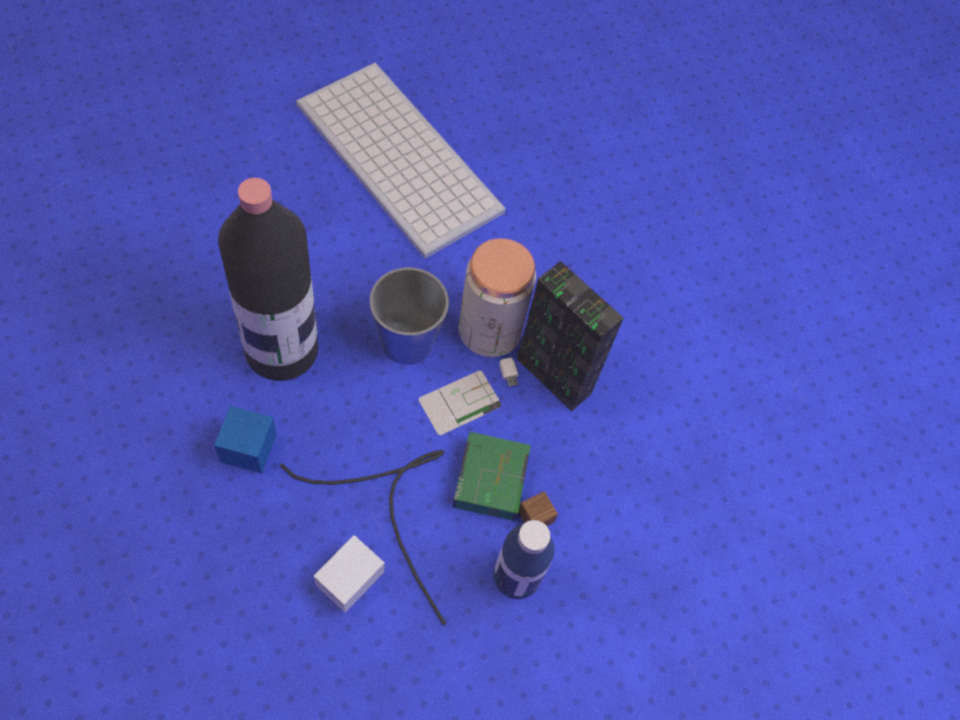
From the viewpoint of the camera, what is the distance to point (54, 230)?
4.211 feet

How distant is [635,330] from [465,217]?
0.263 m

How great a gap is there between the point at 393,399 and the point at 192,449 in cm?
23.6

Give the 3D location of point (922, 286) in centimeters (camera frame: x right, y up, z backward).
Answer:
(58.7, 9.8, -136.2)

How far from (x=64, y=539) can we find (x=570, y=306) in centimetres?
59.8

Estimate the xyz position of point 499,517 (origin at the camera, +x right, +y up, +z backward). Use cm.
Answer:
(2.2, -17.8, -115.7)

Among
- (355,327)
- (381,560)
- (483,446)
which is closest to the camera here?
(381,560)

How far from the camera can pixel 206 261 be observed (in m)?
1.282

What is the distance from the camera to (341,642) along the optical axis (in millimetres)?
1080

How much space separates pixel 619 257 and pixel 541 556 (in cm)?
47.5

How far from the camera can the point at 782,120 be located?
147.7 centimetres

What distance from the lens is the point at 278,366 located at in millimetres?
1182

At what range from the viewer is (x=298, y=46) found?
1.461 meters

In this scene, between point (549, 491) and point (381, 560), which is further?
point (549, 491)

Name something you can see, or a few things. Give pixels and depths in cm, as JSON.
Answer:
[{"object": "cube", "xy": [538, 509], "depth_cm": 113.6}, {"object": "box", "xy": [567, 335], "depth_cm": 111.9}]

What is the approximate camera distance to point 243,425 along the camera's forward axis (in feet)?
3.710

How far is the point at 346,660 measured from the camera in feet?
3.517

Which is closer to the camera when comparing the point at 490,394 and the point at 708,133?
the point at 490,394
